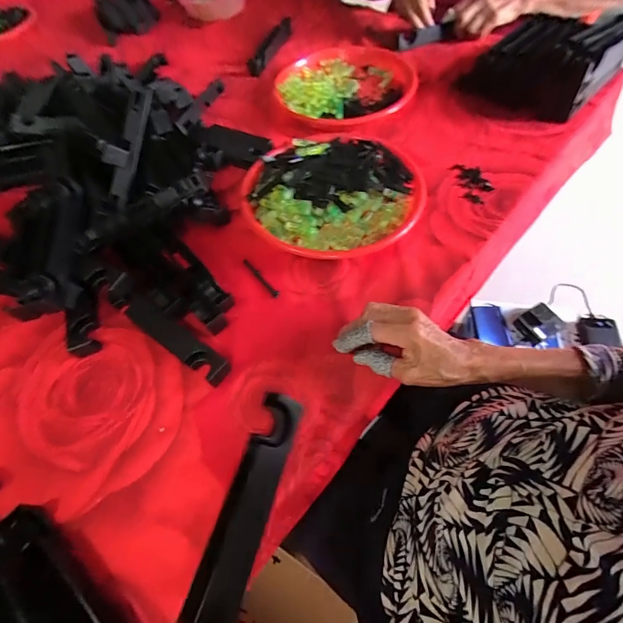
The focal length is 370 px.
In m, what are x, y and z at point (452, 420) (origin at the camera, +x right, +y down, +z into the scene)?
(0.166, 0.128, 0.440)

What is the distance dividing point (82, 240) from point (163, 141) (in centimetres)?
18.8

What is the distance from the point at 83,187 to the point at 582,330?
1.013 m

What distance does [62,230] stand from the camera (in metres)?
0.480

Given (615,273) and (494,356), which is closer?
(494,356)

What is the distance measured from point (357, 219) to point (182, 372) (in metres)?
0.302

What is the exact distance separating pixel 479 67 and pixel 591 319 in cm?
60.1

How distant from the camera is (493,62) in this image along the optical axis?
0.693m

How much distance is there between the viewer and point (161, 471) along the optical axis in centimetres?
38.3

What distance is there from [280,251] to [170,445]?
25.7 centimetres

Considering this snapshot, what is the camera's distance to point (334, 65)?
76.4 cm

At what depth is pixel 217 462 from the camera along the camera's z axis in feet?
1.230

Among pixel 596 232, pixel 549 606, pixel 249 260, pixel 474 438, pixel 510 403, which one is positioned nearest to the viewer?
pixel 549 606

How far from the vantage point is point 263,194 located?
537mm

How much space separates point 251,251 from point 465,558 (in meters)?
0.404

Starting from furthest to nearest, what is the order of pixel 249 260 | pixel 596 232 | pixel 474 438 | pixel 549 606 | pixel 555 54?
pixel 596 232 → pixel 555 54 → pixel 249 260 → pixel 474 438 → pixel 549 606

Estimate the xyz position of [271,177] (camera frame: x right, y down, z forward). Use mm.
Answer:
(-58, -192, 537)

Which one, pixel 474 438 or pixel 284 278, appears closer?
pixel 474 438

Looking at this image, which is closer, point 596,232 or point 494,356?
point 494,356

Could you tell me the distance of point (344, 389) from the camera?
16.05 inches

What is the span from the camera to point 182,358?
434mm

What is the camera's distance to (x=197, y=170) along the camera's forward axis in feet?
1.777

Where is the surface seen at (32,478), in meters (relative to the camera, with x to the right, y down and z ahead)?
(-0.294, 0.176, 0.394)
